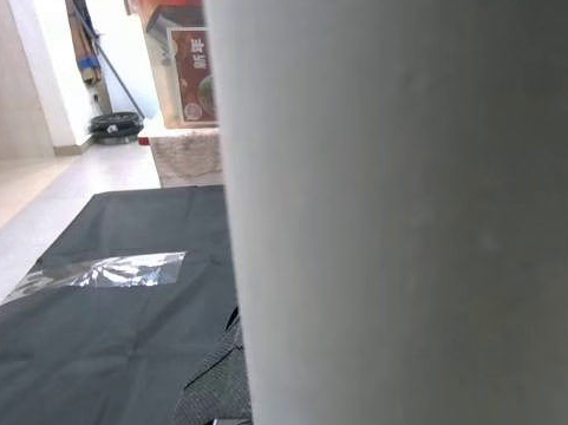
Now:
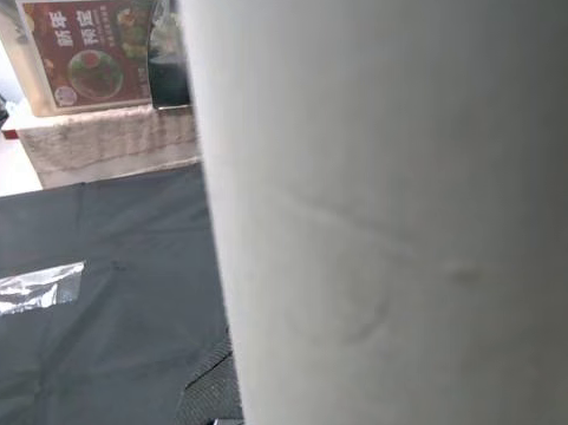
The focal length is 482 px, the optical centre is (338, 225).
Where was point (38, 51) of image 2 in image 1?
[177, 72]
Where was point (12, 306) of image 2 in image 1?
[122, 280]
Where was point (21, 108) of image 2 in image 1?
[155, 120]
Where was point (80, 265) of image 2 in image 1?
[182, 254]
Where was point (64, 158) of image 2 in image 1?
[183, 166]
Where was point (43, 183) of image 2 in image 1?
[162, 185]
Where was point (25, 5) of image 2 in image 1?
[173, 32]
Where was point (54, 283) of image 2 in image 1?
[159, 267]
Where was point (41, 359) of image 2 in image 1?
[138, 328]
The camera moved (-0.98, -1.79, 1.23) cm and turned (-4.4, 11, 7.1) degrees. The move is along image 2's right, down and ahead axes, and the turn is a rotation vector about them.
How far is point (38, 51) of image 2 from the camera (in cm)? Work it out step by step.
In image 1: (177, 72)
Lens distortion: small
With the camera's turn undone = (177, 72) rotated by (4.4, -11, -7.1) degrees = (36, 43)
Disparity in y = 43 - 51 = -8 px, too small to triangulate
Depth ≈ 81.7 cm
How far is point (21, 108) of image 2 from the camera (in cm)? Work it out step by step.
In image 1: (155, 120)
Lens distortion: small
With the camera's turn undone = (155, 120) rotated by (4.4, -11, -7.1) degrees = (18, 100)
Disparity in y = 100 - 108 = -8 px, too small to triangulate
Depth ≈ 88.2 cm
